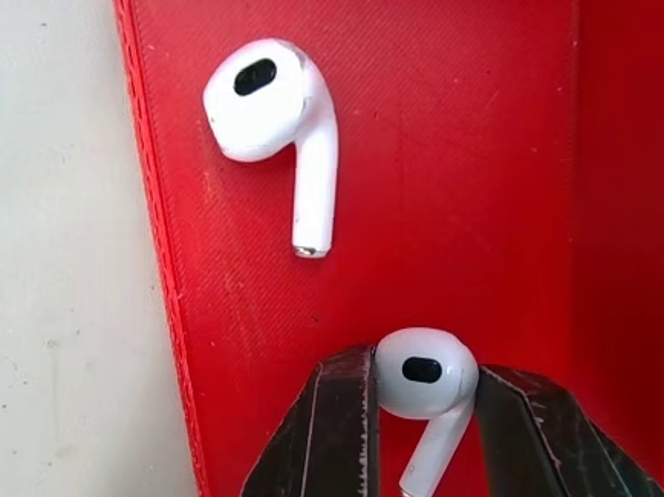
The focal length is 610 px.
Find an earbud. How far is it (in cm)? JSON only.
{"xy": [266, 98], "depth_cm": 8.1}
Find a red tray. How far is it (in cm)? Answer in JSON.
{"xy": [522, 110], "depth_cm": 9.9}
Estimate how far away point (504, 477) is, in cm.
8.5
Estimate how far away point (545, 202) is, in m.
0.10
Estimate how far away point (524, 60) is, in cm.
9.7
